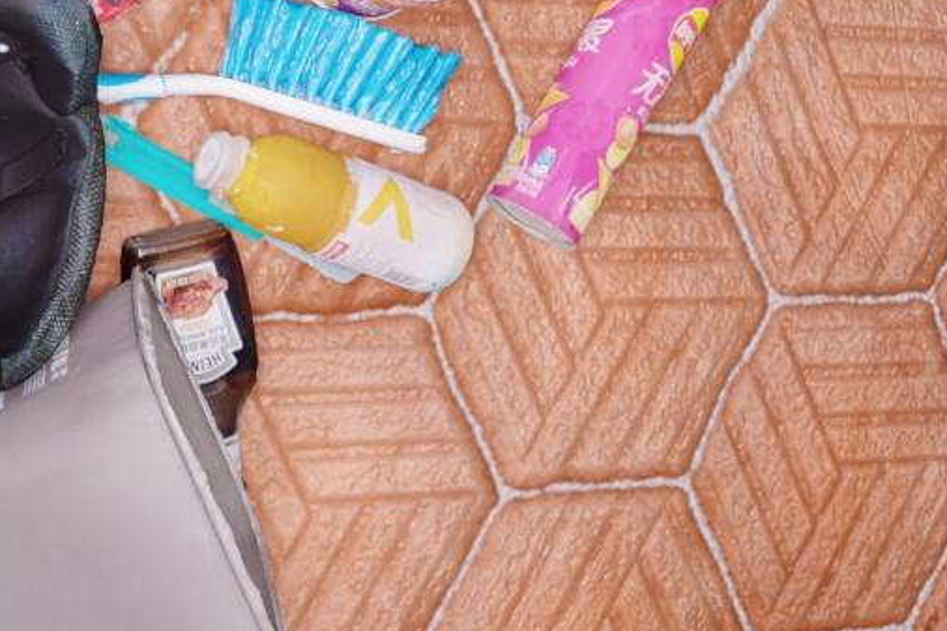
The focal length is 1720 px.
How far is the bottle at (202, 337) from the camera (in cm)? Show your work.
Endpoints: (121, 254), (240, 459)
Actual size ≈ 14.9 cm
Size in pixels = √((240 − 121)² + (459 − 254)²) = 237 px
Distance from the camera = focal length × actual size ÷ size in pixels = 1720 × 14.9 ÷ 237 = 108.1 cm
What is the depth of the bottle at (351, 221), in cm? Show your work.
Endpoints: (197, 154), (469, 258)
Actual size ≈ 18.5 cm
Size in pixels = √((469 − 197)² + (258 − 154)²) = 291 px
Distance from the camera = focal length × actual size ÷ size in pixels = 1720 × 18.5 ÷ 291 = 109.3 cm
